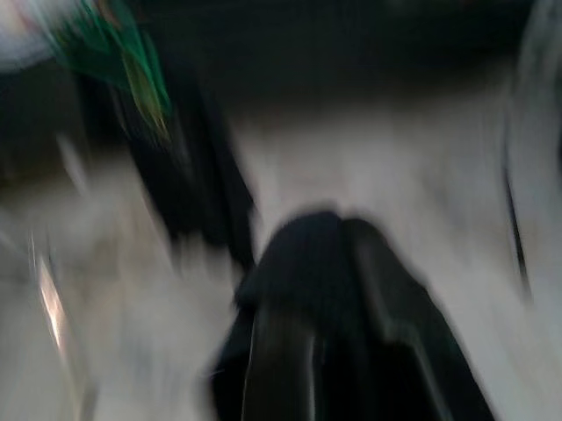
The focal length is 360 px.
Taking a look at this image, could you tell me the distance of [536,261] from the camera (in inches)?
34.34

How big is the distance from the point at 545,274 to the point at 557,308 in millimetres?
84

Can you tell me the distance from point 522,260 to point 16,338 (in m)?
1.267

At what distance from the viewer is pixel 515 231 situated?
3.057 feet

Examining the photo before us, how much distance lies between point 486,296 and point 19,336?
113.5 centimetres

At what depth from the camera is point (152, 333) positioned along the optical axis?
33.20 inches

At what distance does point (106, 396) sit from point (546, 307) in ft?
3.316

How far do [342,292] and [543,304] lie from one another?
38.41 inches

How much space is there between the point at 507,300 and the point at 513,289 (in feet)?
0.109

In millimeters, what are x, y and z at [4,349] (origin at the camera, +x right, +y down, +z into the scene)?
(-669, 348, 851)

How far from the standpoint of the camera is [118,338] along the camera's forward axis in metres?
0.843

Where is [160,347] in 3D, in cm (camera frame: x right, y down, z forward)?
(-28.4, 33.3, 82.3)

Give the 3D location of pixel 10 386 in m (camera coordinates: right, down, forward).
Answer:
(-0.617, 0.411, 0.801)

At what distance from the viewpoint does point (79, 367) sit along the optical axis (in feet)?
2.665

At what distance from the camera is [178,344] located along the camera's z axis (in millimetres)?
823

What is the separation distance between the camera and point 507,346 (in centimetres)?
76.7

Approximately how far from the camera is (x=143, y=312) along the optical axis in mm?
876

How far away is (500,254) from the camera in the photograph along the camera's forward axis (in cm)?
89.0
